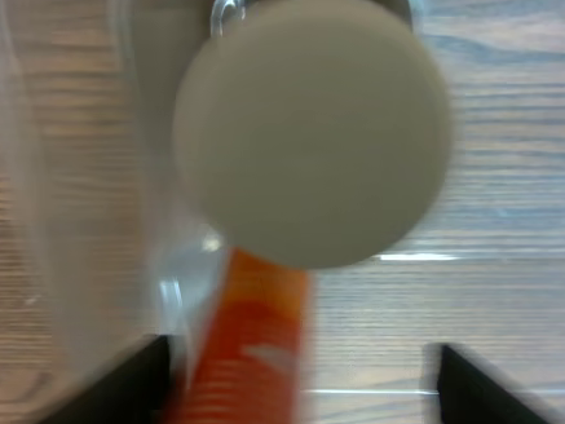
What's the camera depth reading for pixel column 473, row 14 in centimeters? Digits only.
13.6
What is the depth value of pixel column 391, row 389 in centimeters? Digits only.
21.7
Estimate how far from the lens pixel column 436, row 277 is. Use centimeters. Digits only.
18.4
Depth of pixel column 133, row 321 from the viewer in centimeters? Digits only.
20.6
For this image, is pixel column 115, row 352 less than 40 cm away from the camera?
yes
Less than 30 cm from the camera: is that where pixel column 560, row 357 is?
yes
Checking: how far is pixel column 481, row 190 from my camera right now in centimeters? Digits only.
16.4
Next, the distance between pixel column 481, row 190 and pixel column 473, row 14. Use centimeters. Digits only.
6.6
